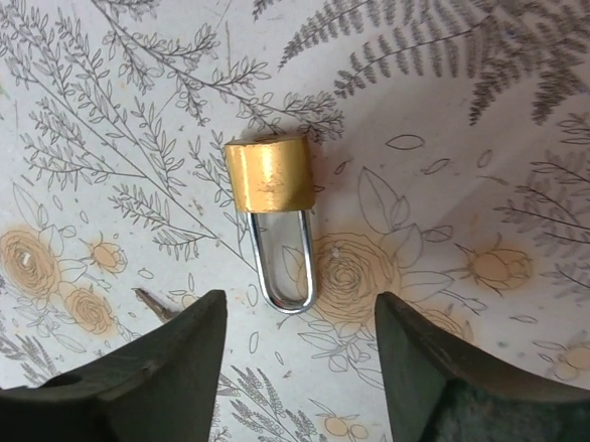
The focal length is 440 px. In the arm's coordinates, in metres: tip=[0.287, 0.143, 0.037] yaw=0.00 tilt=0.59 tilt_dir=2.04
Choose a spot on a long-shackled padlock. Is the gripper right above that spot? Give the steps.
Long-shackled padlock: pixel (268, 160)
Going straight down, the gripper lands at: (322, 268)
Error right in the image ≈ -0.016 m
Error up in the image ≈ 0.045 m
Image right, in the arm's axes = (cos(yaw), sin(yaw)) = (cos(0.00), sin(0.00)) = (1.000, 0.000)
Image up, in the arm's axes = (-sin(yaw), cos(yaw)) = (0.000, 1.000)
Move = error right × image right + error up × image up = -0.016 × (1.000, 0.000) + 0.045 × (0.000, 1.000) = (-0.016, 0.045) m
New position = tip + move = (0.287, 0.143) + (-0.016, 0.045) = (0.271, 0.188) m
Distance to move = √((-0.016)² + 0.045²) = 0.048 m
Lined up (within 0.02 m)? 0.048 ≥ 0.02, so no
